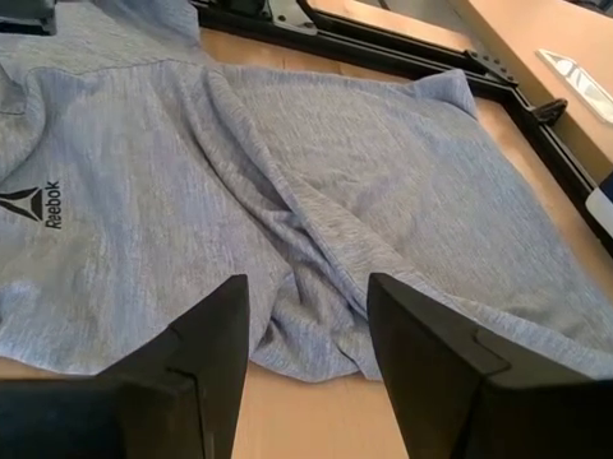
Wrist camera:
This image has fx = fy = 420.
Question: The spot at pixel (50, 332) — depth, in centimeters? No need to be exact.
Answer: Looks like 18 centimeters.

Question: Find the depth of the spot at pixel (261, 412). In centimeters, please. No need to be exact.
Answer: 21 centimeters, roughly.

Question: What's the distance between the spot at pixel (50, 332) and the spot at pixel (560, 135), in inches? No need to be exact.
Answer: Around 24 inches, point to point.

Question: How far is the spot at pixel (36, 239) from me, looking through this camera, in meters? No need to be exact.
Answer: Around 0.20 meters.

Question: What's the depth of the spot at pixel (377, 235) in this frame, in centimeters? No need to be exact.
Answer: The spot at pixel (377, 235) sits about 29 centimeters away.

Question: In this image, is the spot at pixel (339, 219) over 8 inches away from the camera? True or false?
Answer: True

